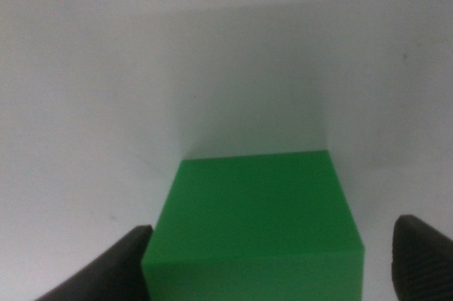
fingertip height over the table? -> 2.0 centimetres.
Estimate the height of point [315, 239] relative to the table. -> 4.2 centimetres.
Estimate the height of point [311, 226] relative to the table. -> 3.8 centimetres.
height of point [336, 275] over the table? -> 4.7 centimetres.
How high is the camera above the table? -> 11.7 centimetres.
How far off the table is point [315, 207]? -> 3.0 centimetres.
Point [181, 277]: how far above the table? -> 4.7 centimetres.
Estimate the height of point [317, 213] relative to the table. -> 3.3 centimetres.
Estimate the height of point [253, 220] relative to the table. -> 3.4 centimetres.
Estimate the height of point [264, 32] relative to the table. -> 0.0 centimetres.
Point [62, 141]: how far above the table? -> 0.0 centimetres.
